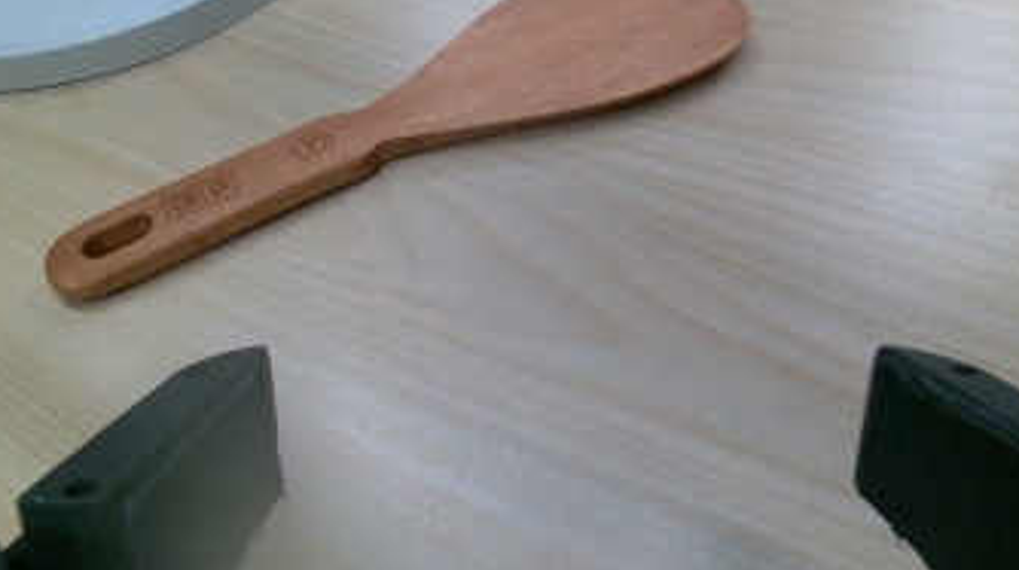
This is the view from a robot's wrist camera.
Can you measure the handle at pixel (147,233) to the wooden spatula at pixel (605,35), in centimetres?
14.8 centimetres

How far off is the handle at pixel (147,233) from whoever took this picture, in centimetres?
18.1 centimetres

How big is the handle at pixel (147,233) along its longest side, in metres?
0.094 metres

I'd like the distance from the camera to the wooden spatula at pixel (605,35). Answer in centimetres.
20.7 centimetres

